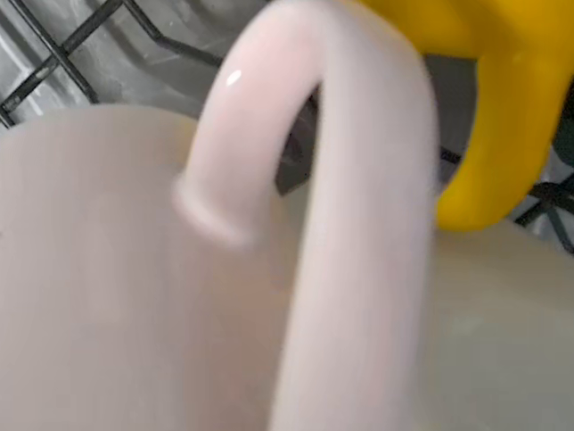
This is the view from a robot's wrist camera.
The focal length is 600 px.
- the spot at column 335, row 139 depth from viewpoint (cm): 7
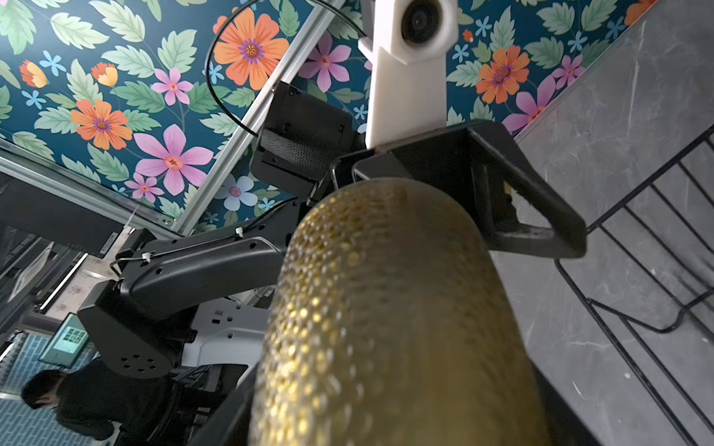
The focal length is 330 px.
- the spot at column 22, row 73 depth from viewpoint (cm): 55
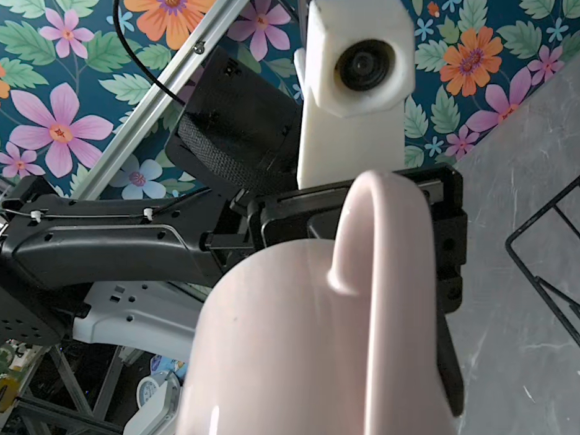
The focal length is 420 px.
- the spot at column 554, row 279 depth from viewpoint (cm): 40
